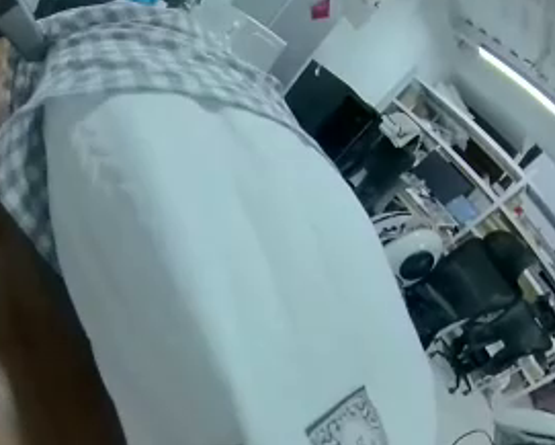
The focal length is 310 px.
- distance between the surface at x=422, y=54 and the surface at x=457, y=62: 85.0 cm
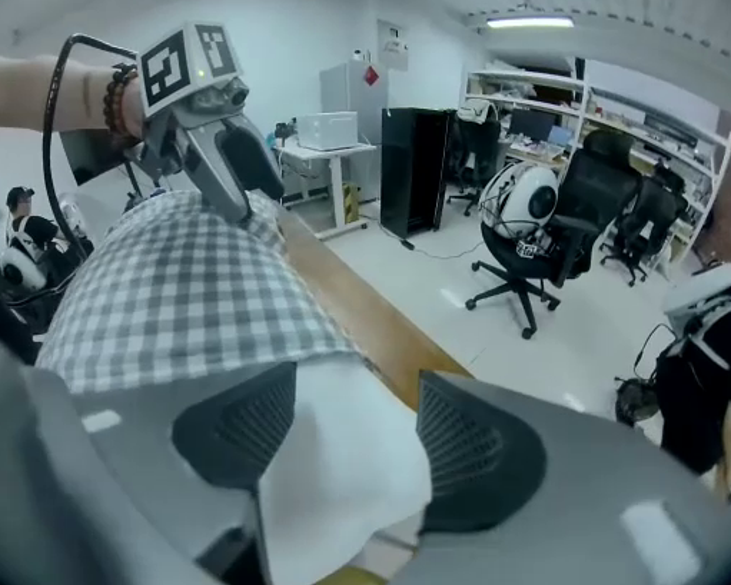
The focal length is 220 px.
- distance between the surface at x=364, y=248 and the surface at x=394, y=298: 57.5 cm
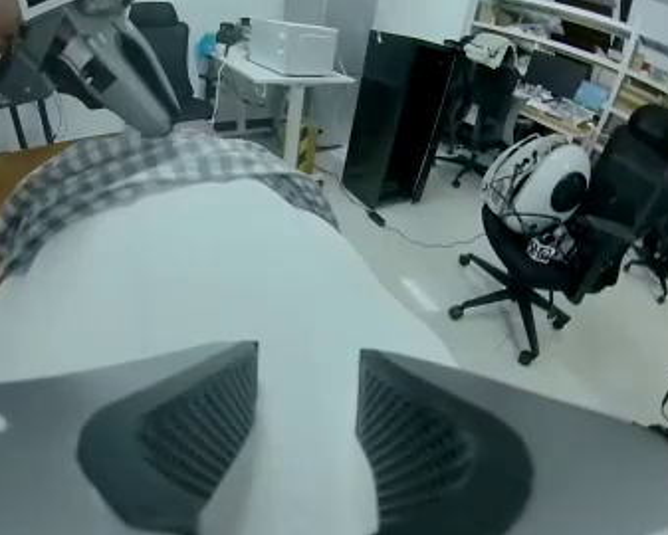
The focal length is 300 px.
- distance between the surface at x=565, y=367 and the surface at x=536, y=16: 389.9 cm
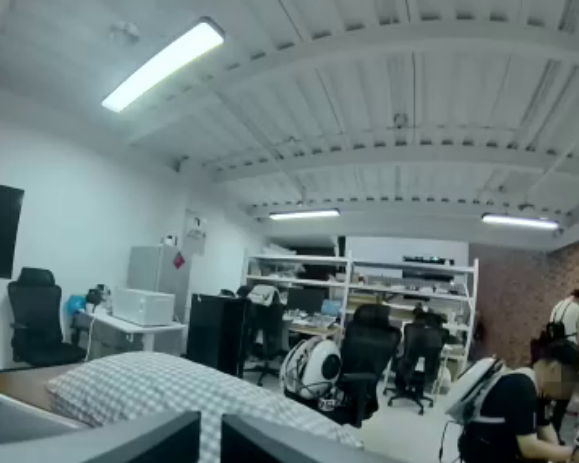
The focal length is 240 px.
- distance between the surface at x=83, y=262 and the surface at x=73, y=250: 14.9 cm
